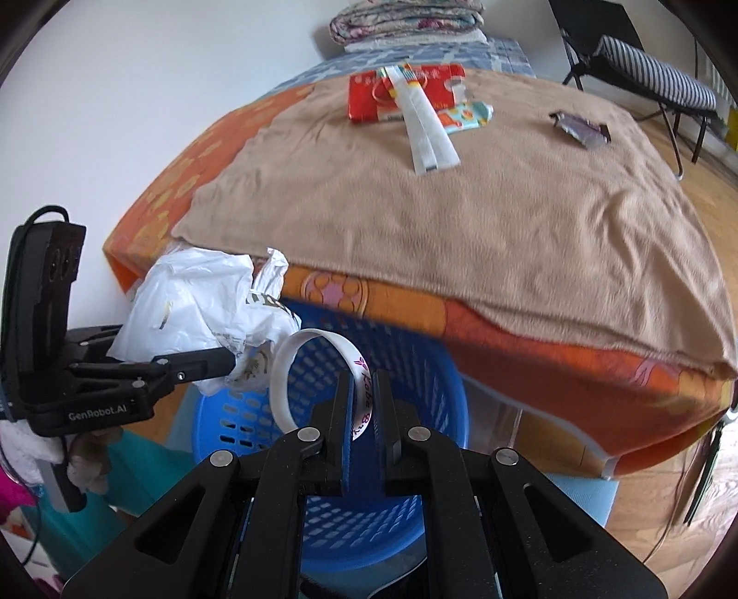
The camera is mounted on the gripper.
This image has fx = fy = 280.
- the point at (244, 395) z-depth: 28.6 cm
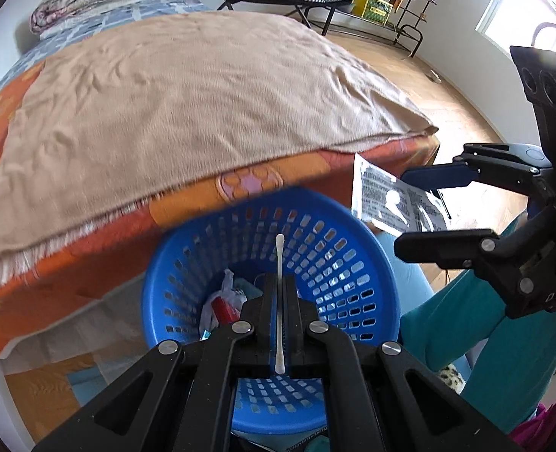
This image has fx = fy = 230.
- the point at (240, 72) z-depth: 23.7 cm
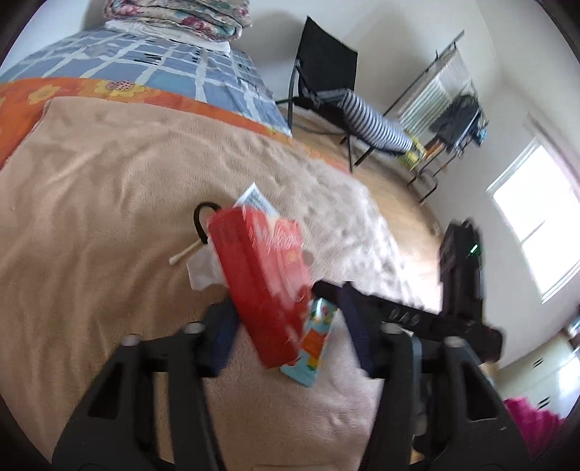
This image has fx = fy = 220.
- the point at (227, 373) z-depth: 12.7 cm
